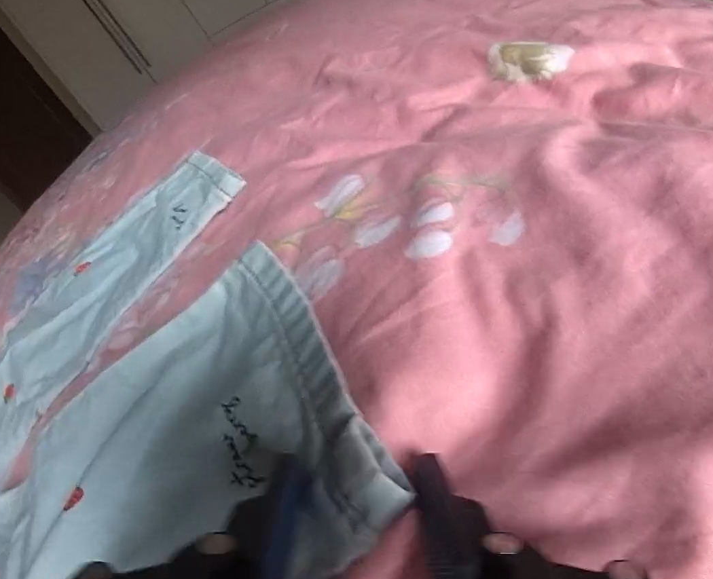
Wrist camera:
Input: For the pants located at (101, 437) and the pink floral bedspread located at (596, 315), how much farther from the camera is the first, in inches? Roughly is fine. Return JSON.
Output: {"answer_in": 3}
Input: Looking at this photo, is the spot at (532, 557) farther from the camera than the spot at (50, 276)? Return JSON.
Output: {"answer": false}
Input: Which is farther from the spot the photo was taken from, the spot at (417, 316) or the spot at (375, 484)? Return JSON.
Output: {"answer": "spot at (417, 316)"}
